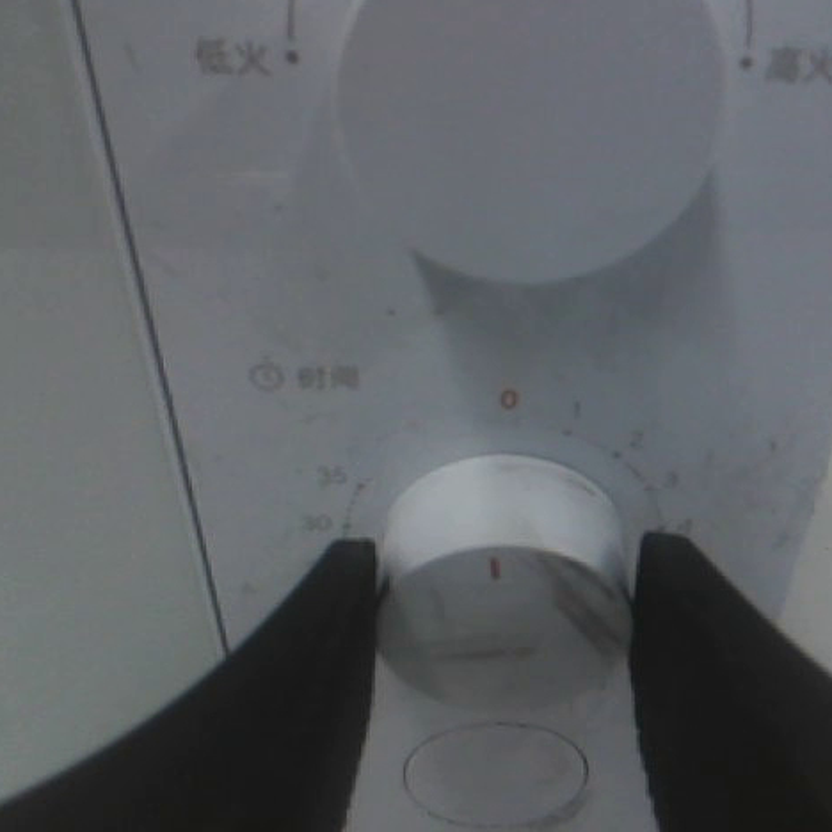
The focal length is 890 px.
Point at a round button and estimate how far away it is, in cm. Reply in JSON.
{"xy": [527, 121], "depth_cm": 8.3}
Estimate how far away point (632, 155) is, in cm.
8.5
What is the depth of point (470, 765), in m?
0.170
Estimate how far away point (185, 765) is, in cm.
6.8
